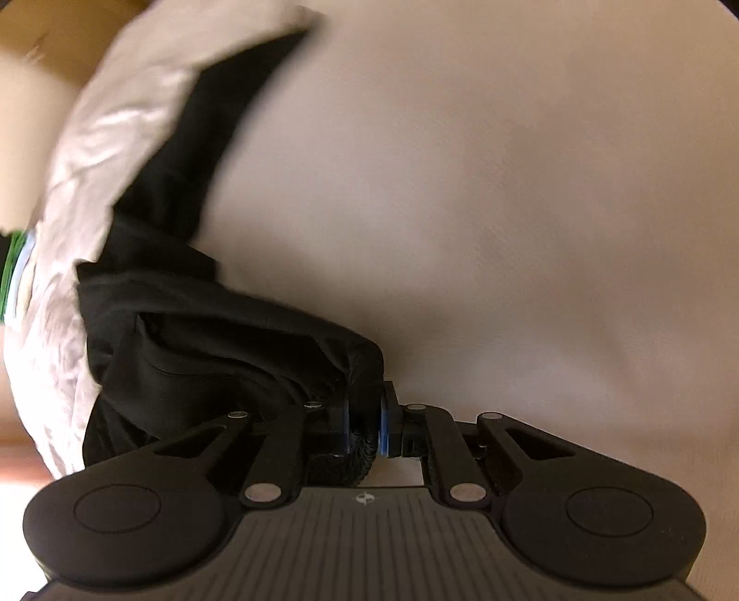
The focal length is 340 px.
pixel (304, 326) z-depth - 7 inches.
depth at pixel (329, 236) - 8 inches.
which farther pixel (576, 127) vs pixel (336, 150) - Pixel (336, 150).
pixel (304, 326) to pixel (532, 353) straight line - 5 inches.
